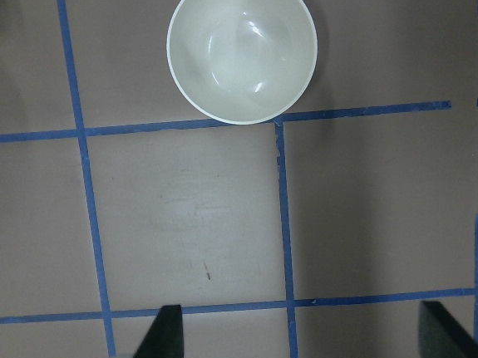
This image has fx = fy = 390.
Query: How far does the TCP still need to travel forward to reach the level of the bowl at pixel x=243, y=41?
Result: About 30.9 centimetres, forward only.
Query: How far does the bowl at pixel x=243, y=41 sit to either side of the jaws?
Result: Estimate: 4.4 centimetres left.
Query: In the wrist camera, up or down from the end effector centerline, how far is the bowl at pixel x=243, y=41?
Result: Should be 17.6 centimetres up.
